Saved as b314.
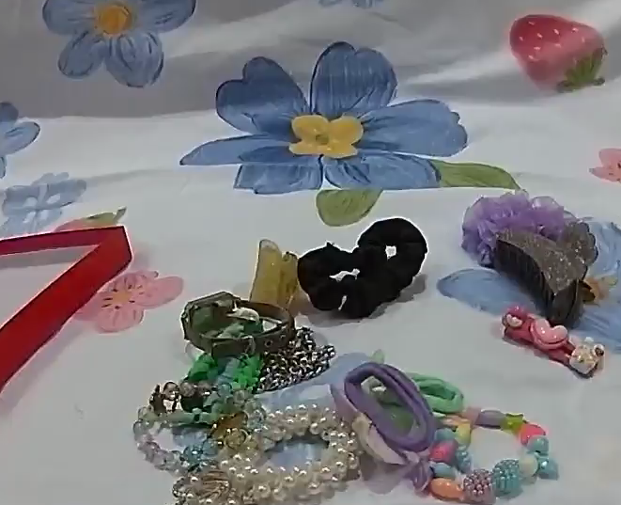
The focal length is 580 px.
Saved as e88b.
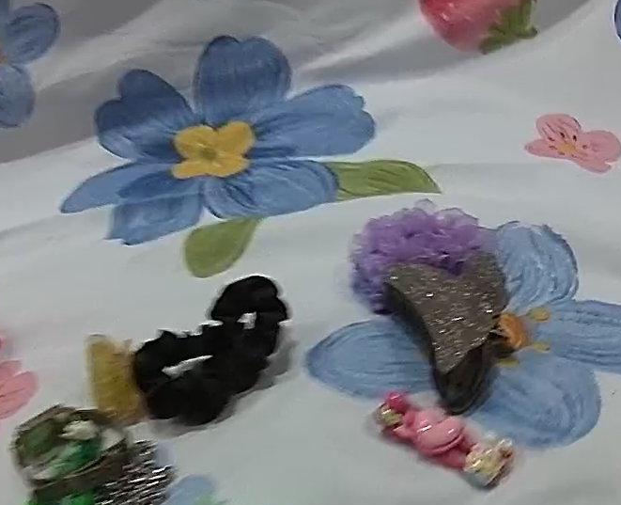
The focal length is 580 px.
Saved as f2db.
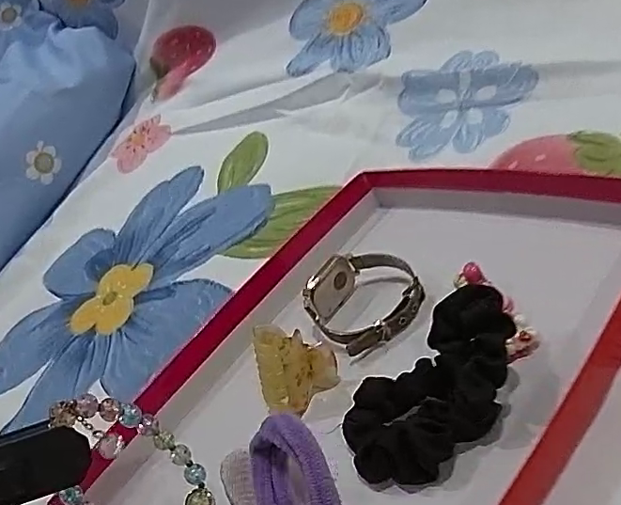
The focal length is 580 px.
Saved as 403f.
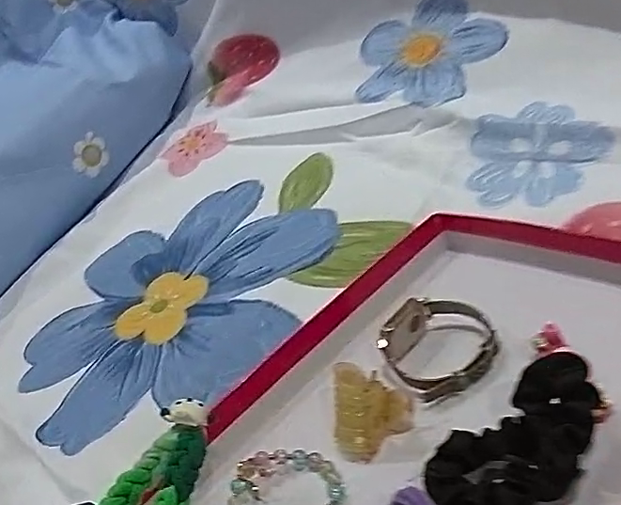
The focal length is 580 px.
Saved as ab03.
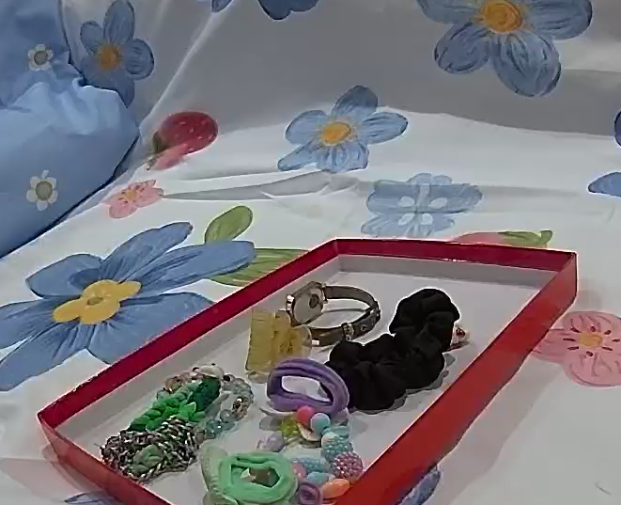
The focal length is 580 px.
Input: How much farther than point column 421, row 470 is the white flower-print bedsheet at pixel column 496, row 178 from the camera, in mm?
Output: 310
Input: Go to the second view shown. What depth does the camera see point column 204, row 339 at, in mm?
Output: 284
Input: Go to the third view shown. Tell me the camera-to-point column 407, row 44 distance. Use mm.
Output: 453
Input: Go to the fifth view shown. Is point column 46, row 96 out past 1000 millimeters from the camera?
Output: Nope.
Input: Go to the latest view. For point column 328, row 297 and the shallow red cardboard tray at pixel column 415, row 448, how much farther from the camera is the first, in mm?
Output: 200
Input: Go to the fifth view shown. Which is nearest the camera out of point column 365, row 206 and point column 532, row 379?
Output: point column 532, row 379
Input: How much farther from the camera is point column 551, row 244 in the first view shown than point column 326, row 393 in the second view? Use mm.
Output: 86
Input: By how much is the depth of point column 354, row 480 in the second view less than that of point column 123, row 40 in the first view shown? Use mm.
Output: 409
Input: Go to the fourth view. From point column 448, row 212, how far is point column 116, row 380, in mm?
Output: 266
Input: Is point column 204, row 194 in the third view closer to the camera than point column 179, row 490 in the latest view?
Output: Nope.
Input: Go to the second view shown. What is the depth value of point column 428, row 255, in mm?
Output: 304
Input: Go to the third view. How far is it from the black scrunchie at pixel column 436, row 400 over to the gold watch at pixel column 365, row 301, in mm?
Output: 102
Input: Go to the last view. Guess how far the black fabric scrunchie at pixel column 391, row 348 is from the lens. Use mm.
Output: 311
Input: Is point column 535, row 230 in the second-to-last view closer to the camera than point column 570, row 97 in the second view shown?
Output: Yep.
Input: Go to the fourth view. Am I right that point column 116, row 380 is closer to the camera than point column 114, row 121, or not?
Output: Yep.
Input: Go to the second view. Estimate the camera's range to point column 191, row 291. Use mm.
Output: 362
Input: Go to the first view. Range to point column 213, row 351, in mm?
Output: 303
